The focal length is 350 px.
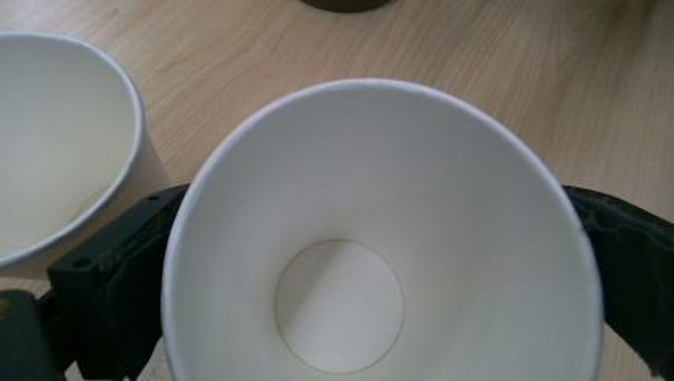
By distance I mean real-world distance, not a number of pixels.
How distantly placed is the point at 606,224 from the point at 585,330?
0.021m

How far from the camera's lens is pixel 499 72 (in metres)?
0.246

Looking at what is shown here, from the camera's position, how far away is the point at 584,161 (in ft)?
0.729

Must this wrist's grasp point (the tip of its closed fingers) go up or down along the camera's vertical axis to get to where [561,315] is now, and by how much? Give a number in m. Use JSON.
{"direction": "down", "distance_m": 0.019}

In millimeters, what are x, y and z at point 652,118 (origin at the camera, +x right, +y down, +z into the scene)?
(228, -51, 246)

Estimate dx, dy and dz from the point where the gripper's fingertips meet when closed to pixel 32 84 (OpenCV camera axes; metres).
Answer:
(-0.112, -0.042, 0.002)

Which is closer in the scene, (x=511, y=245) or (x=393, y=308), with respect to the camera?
(x=511, y=245)

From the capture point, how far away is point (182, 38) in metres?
0.226

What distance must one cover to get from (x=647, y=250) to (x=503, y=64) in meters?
0.226

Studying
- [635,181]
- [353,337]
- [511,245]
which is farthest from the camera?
[635,181]

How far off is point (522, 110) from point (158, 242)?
241mm

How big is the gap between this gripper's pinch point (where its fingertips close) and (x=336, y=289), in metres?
0.038

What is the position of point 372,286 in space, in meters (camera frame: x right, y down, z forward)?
(0.014, 0.037, 0.132)

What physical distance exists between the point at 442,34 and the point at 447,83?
4.7 centimetres

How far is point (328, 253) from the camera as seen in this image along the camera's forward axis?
136 millimetres

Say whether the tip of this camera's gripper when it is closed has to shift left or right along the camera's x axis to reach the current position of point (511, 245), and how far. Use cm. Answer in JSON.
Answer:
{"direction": "right", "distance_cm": 3.1}

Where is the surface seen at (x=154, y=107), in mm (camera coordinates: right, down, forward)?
(-106, -49, 202)

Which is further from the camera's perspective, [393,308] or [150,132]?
[150,132]

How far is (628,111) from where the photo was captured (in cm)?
24.5

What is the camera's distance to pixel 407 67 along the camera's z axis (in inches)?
9.34

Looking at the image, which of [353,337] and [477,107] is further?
[477,107]

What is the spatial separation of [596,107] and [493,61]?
0.261 ft

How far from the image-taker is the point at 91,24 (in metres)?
0.222

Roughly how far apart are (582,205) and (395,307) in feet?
0.248

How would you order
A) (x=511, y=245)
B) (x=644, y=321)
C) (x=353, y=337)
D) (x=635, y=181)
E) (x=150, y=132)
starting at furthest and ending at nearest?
(x=635, y=181)
(x=150, y=132)
(x=353, y=337)
(x=511, y=245)
(x=644, y=321)

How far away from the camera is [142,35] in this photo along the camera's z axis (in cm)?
22.3

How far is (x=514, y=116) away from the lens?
0.757 ft
